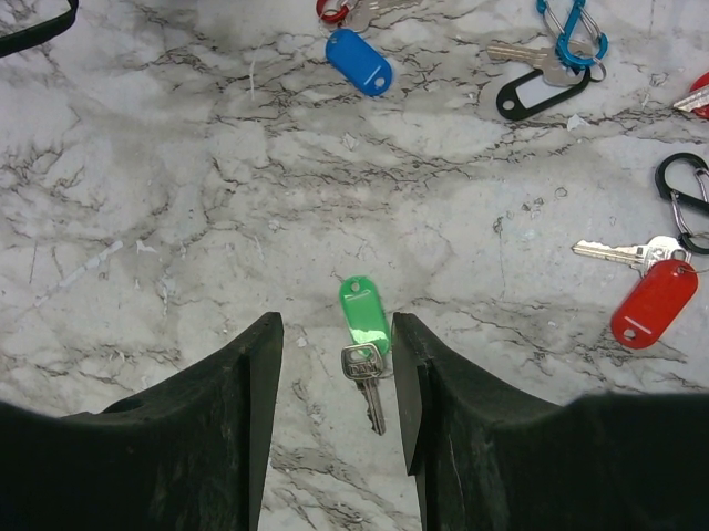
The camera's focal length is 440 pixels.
Question: If every pixel's x is replaced by image width minus x, does the red clip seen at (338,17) then sit to the left or right of the red key seen at (668,287)?
Answer: right

Question: Which one, the red key seen at (668,287) or the plain silver metal key seen at (362,362), is not the rightmost of the two?
Answer: the plain silver metal key

